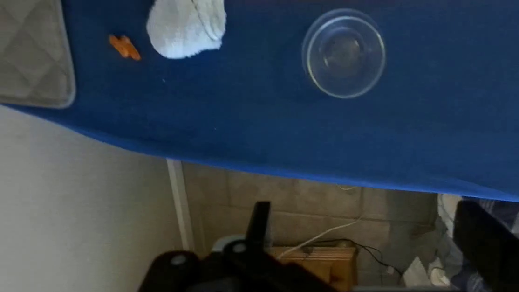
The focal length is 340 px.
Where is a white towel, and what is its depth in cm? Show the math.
Pixel: (187, 21)
Edges: (146, 29), (224, 29)
Size in the image = 224 - 146 = 78 px
Actual size ≈ 8.6 cm
Distance = focal length × actual size / size in the image = 340 × 8.6 / 78 = 37.5 cm
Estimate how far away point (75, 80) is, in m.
0.461
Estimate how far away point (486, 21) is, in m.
0.387
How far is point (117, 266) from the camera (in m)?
1.248
